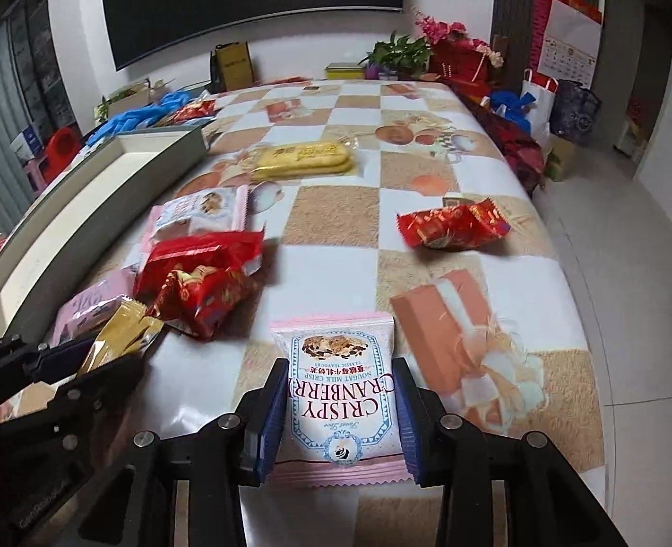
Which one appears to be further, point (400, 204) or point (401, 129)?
point (401, 129)

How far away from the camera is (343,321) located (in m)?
0.131

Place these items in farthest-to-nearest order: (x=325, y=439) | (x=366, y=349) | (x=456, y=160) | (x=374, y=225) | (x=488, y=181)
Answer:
(x=456, y=160), (x=488, y=181), (x=374, y=225), (x=366, y=349), (x=325, y=439)

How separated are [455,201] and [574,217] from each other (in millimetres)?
1369

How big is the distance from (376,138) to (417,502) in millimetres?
293

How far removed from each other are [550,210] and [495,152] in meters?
1.174

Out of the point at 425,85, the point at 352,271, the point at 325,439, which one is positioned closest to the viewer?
the point at 325,439

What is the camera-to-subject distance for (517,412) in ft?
0.339

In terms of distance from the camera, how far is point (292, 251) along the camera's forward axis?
0.175m

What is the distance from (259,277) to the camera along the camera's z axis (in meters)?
0.164

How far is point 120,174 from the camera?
28.3cm

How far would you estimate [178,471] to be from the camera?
57 mm

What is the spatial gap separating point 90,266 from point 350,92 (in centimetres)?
41.0

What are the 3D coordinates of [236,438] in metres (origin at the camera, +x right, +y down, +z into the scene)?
(-0.028, 0.045, 0.067)

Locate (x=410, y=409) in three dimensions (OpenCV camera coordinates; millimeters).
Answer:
(23, 41, 80)

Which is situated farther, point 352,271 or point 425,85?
point 425,85

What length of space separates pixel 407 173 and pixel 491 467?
0.708ft

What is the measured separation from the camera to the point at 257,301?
15.3cm

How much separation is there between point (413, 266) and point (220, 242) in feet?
0.349

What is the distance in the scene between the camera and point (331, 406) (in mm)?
98

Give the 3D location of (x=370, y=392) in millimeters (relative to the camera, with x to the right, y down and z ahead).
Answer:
(13, 44, 101)

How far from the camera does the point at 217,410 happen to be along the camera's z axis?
0.115 metres

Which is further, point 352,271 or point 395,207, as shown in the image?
point 395,207
